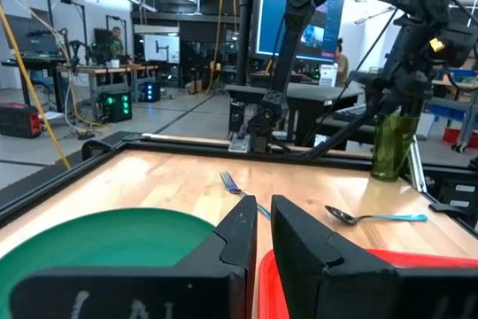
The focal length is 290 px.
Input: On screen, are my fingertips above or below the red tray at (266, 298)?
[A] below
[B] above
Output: [B] above
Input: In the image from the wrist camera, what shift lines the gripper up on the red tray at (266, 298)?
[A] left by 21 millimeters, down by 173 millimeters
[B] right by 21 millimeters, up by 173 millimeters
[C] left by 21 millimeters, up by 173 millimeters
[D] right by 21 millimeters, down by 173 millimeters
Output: [D] right by 21 millimeters, down by 173 millimeters
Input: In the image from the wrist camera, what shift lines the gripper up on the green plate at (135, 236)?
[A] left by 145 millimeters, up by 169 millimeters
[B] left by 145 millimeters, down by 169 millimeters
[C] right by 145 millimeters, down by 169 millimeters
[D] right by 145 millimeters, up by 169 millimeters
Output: [B] left by 145 millimeters, down by 169 millimeters
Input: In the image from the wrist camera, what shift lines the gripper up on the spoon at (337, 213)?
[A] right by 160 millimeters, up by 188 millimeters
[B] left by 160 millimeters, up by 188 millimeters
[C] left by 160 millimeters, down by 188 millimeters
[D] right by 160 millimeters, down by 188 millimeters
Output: [D] right by 160 millimeters, down by 188 millimeters
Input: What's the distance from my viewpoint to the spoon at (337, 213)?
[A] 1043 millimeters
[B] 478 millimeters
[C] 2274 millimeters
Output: [B] 478 millimeters
